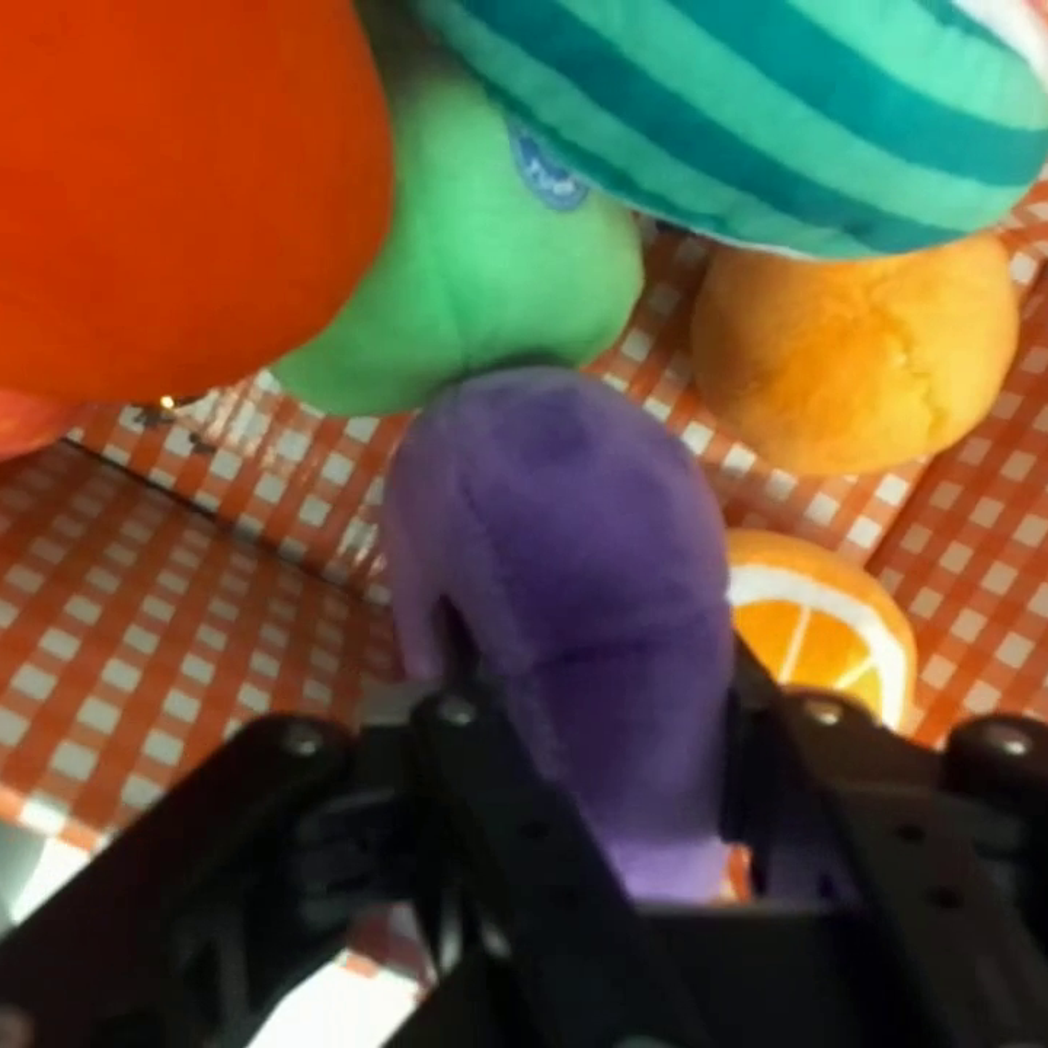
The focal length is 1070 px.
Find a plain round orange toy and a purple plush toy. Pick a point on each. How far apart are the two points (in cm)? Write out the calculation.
Plain round orange toy: at (858, 358), depth ≈ 18.7 cm
Purple plush toy: at (566, 524), depth ≈ 14.0 cm
Offset across the image ≈ 6.6 cm
Depth offset = 18.7 - 14.0 = 4.7 cm
Straight-line distance = sqrt(offset across the image^2 + depth offset^2) = sqrt(6.6^2 + 4.7^2) = 8.1 cm
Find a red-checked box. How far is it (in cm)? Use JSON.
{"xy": [137, 628], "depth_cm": 18.0}
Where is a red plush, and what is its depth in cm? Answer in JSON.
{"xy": [48, 188], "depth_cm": 10.2}
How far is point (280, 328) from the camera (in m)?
0.128
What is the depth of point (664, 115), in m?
0.139
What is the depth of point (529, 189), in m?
0.156
